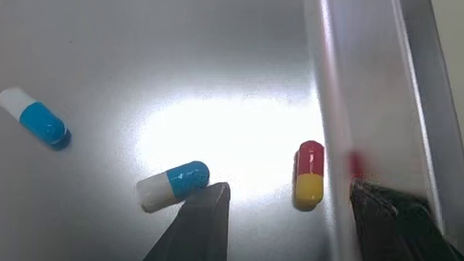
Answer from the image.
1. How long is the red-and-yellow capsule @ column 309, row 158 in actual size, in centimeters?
2.0 cm
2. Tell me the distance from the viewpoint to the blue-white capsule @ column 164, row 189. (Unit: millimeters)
107 mm
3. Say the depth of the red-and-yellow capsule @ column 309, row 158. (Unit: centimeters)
11.2 cm
